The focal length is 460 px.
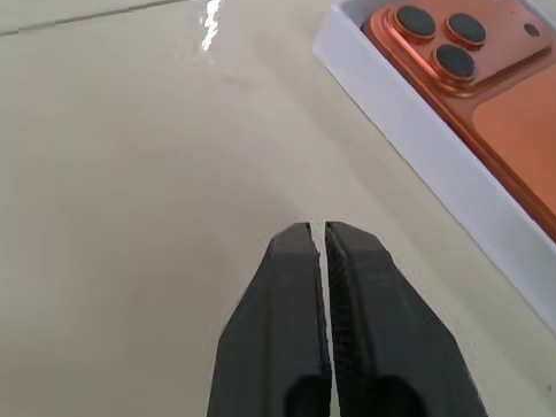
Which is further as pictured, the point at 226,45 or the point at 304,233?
the point at 226,45

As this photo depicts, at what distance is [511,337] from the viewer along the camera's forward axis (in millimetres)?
134

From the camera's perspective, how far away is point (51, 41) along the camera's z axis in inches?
5.60

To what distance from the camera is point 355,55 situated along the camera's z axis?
0.506ft

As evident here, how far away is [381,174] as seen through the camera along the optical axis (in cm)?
15.2

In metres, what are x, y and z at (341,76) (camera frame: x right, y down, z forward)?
(0.023, -0.049, 0.165)

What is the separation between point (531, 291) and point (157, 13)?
157 millimetres

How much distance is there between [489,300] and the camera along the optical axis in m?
0.139

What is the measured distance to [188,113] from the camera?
0.468 feet

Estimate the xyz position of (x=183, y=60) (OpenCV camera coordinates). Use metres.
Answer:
(-0.032, -0.051, 0.153)

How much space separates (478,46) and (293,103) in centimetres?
6.7

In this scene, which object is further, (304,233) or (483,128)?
(483,128)

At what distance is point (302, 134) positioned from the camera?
15.1 cm

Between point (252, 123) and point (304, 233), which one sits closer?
point (304, 233)

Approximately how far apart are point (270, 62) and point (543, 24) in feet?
0.371

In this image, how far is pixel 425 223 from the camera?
5.79 inches

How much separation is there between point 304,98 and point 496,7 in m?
0.087

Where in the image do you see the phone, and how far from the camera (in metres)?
(533,114), 0.150 metres
